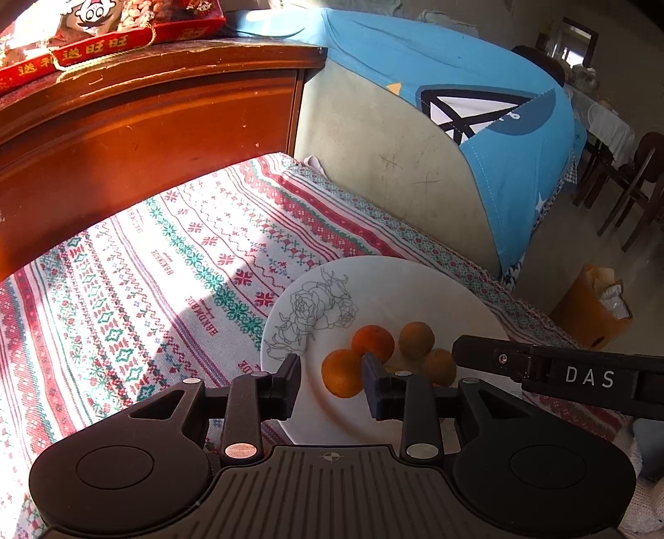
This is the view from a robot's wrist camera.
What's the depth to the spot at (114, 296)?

Looks like 20.3cm.

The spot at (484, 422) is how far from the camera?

Approximately 6.7cm.

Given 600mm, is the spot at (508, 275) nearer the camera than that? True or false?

true

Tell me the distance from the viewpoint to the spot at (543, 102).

Around 18.6cm.

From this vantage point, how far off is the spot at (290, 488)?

About 5.0cm.

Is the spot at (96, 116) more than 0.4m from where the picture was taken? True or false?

false

